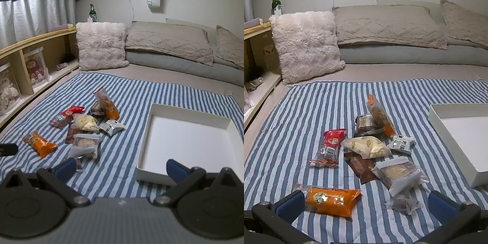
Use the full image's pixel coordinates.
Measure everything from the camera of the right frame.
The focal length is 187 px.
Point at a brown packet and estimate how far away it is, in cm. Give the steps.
Location: (361, 167)
Edges: (353, 171), (369, 159)
Span in pixels = √((369 − 353)² + (171 − 159)²) = 20 px
Physical span ≈ 4.5 cm
Distance from the camera = focal length × physical span / span in pixels = 187 × 4.5 / 20 = 42.1 cm
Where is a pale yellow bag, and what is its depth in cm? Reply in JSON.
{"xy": [367, 146], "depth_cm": 41.2}
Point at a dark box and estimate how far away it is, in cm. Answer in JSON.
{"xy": [366, 123], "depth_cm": 47.5}
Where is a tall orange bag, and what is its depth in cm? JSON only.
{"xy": [381, 116], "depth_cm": 44.8}
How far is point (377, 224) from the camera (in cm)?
31.1
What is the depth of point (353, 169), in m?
0.396
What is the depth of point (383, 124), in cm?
46.1
